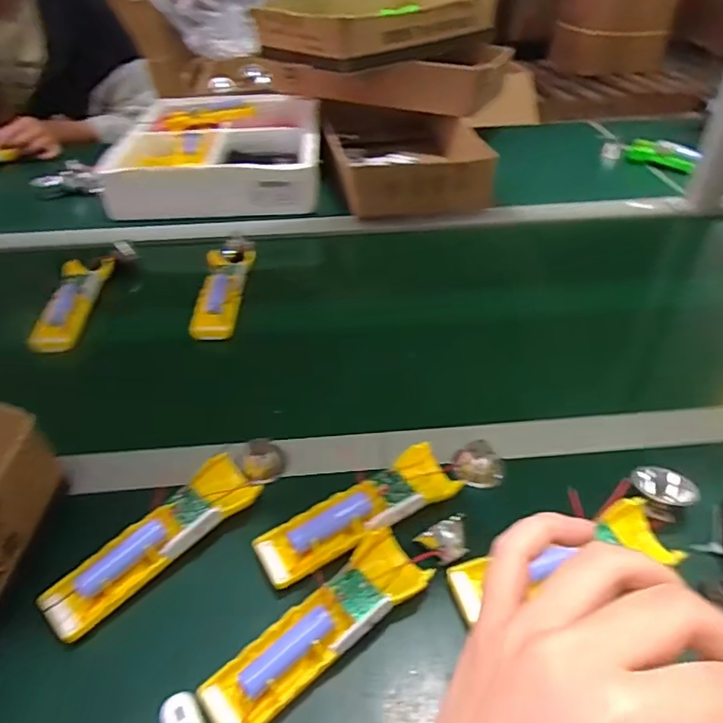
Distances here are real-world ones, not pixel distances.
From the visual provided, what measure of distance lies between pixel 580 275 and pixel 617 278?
0.064 m

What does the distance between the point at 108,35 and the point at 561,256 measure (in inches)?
40.73

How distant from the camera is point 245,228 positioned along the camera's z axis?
2.589 ft

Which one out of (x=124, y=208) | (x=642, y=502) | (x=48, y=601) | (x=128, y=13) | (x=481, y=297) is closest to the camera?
(x=48, y=601)

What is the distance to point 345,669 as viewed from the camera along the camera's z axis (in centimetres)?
38.1

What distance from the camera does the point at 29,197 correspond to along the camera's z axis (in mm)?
949

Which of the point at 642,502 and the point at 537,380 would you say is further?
the point at 537,380

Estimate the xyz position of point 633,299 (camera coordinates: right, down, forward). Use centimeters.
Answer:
(49.2, -11.2, 104.3)

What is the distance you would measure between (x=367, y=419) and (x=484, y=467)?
1.485ft

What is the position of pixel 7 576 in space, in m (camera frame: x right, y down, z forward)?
(-0.244, 0.148, 0.396)

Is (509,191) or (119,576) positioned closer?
(119,576)

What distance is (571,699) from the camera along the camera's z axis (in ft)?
0.485

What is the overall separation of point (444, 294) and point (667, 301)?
40.9 centimetres

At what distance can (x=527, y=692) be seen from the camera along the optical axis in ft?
0.519

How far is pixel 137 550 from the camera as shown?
41.5 cm

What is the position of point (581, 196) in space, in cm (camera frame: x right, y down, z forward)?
(40.5, -30.5, 106.0)

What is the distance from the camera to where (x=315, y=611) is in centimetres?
37.7

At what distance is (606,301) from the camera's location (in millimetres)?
1053

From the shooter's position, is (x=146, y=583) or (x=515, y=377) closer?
(x=146, y=583)

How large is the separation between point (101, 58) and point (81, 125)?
14.2cm

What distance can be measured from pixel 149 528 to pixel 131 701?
138 mm

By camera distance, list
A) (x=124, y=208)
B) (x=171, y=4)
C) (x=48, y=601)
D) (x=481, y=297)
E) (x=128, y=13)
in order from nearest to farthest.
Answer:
(x=48, y=601) → (x=124, y=208) → (x=481, y=297) → (x=171, y=4) → (x=128, y=13)

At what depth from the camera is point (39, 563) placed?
0.430 meters
